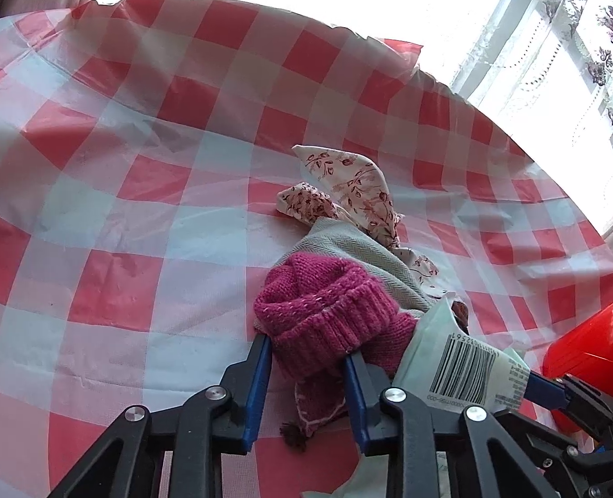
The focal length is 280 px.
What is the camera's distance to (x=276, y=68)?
0.27m

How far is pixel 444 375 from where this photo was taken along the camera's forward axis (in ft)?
0.32

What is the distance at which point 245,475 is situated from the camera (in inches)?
3.77

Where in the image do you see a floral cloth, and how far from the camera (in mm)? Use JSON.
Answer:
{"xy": [353, 186], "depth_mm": 200}

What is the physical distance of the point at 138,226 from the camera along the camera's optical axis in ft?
0.57

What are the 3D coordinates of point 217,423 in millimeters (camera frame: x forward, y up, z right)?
(66, -51, -26)

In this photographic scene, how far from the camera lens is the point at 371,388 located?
0.08m

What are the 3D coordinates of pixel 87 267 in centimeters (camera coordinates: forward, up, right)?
(13.7, -0.9, -14.1)

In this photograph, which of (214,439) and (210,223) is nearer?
(214,439)

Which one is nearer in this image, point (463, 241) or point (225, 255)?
point (225, 255)

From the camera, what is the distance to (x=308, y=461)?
0.361 ft

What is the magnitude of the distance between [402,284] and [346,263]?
0.05 m

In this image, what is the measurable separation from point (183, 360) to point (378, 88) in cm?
36.5

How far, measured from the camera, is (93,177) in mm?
169

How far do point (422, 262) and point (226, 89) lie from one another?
266 millimetres

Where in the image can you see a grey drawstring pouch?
(353,253)

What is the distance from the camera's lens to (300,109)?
0.999 ft

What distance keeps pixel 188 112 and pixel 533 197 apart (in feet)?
1.79

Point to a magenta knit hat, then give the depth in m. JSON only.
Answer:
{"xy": [331, 315], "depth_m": 0.106}

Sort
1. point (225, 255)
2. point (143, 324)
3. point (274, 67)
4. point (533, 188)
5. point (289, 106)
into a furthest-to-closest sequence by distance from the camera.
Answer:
point (533, 188), point (289, 106), point (274, 67), point (225, 255), point (143, 324)
